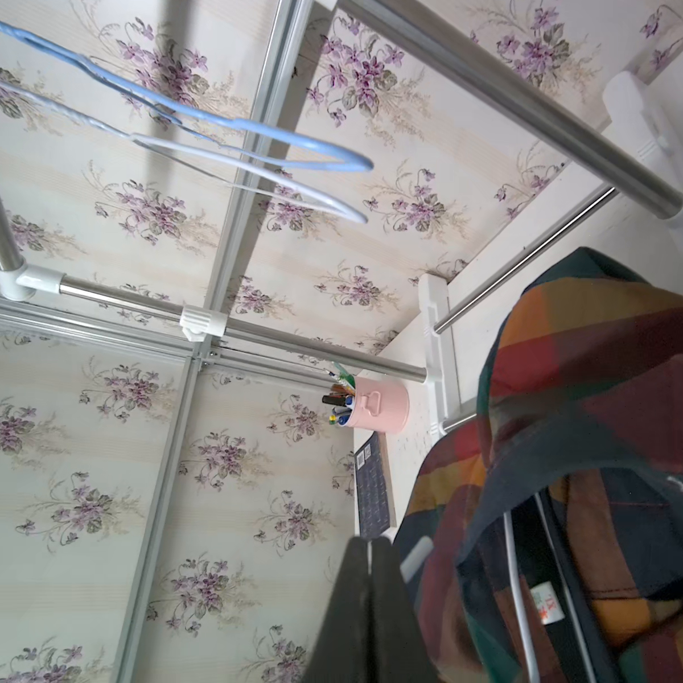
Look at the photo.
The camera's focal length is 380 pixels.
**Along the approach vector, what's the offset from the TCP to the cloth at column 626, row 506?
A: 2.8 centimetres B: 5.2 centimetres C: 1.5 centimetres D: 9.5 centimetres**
D

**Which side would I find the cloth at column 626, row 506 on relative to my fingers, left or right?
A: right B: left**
A

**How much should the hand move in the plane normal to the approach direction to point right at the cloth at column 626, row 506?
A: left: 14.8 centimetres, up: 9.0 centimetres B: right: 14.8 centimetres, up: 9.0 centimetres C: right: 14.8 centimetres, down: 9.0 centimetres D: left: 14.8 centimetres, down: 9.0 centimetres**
C

